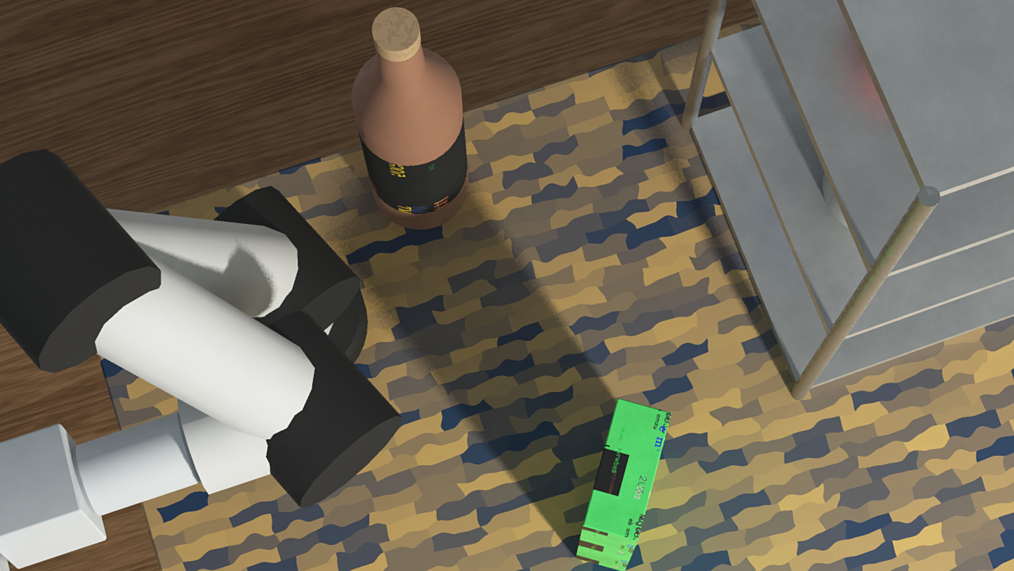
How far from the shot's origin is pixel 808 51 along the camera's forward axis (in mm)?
1152

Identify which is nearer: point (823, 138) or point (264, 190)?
point (823, 138)

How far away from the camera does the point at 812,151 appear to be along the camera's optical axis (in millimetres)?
1298

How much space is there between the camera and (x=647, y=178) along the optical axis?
1.466 m

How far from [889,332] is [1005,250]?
0.164m

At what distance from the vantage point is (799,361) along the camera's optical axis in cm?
141.6

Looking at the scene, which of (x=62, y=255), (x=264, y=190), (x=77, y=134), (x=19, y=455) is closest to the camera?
(x=62, y=255)

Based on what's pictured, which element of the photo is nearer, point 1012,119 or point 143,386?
point 1012,119

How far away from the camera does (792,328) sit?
1.423 m

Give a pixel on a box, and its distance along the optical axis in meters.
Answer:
(623, 485), 1.234 meters

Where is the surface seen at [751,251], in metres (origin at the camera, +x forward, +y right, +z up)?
(1.440, 0.188, 0.026)

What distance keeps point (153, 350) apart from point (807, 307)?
584 millimetres

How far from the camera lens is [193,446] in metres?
1.103

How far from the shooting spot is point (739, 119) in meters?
1.306

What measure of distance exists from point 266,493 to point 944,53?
2.126 ft

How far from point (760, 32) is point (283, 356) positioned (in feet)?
1.462

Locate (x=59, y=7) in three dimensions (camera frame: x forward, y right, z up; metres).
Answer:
(2.282, -0.547, 0.339)

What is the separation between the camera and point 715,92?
1.485 metres
